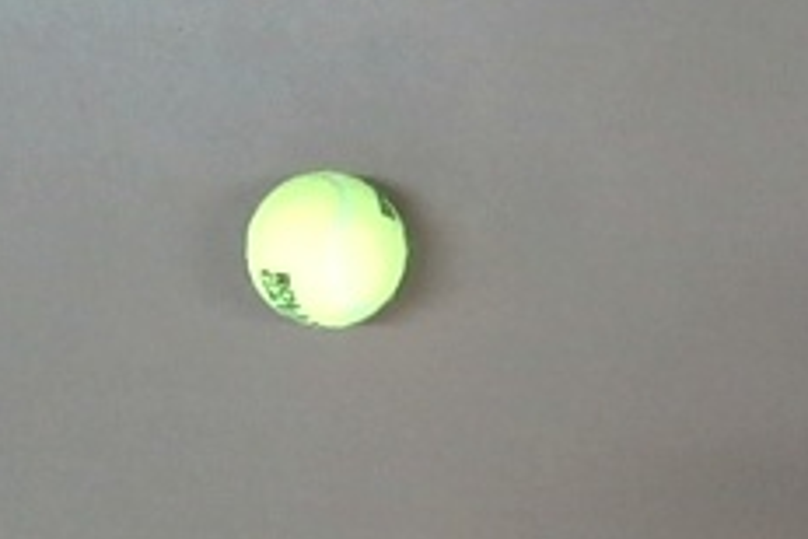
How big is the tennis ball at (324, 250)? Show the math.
True size ~ 6.8 cm
Edge pixels: (246, 250), (407, 250)
Size in pixels = 407 - 246 = 161 px
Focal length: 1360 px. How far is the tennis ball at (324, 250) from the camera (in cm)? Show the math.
Depth = focal length * true size / size in pixels = 1360 * 6.8 / 161 = 57.4 cm
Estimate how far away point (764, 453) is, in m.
0.648
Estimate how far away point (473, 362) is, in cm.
63.8
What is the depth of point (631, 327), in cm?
63.6
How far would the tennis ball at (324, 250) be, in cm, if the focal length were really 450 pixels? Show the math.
Depth = focal length * true size / size in pixels = 450 * 6.8 / 161 = 19.0 cm
